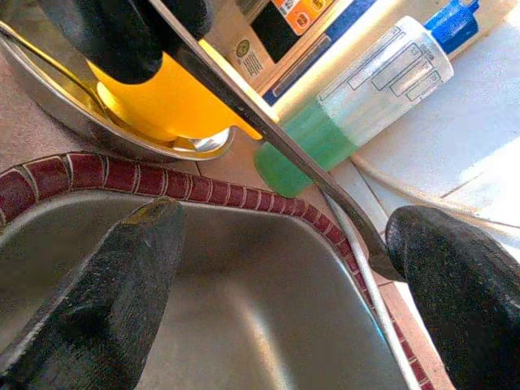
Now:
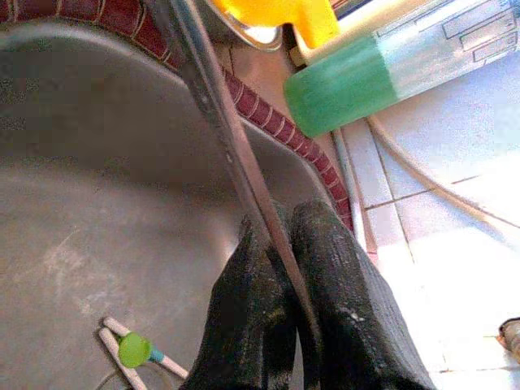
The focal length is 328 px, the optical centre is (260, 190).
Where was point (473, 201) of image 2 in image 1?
[466, 210]
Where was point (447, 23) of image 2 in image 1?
[374, 78]
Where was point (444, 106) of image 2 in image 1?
[413, 127]
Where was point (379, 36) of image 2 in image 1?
[322, 99]
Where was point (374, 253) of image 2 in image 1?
[390, 282]
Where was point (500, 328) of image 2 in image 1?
out of view
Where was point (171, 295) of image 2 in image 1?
[203, 376]
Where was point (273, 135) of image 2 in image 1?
[254, 208]
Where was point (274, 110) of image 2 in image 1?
[248, 189]
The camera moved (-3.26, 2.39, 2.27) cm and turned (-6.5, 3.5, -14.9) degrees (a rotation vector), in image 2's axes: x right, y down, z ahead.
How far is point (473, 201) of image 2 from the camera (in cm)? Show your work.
Same point in image 1: (466, 210)
Lens distortion: small
Without the rotation = (466, 210) rotated by (6.5, -3.5, 14.9) degrees = (431, 221)
Parallax in x = 431 - 473 = -42 px
Pixels from centre = 431 - 260 = 171 px
Depth = (focal length * move right - pixels from centre * move ahead) / parallax = (328 * (-3.26) - 171 * 2.27) / (-42) = (-1069.28 - 388.17) / (-42) = -1457.45 / (-42) = 34.7 cm
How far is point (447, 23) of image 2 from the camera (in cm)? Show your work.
Same point in image 1: (374, 78)
Lens distortion: small
Without the rotation = (374, 78) rotated by (6.5, -3.5, 14.9) degrees = (386, 70)
Parallax in x = 386 - 447 = -61 px
Pixels from centre = 386 - 260 = 126 px
Depth = (focal length * move right - pixels from centre * move ahead) / parallax = (328 * (-3.26) - 126 * 2.27) / (-61) = (-1069.28 - 286.02) / (-61) = -1355.3 / (-61) = 22.2 cm
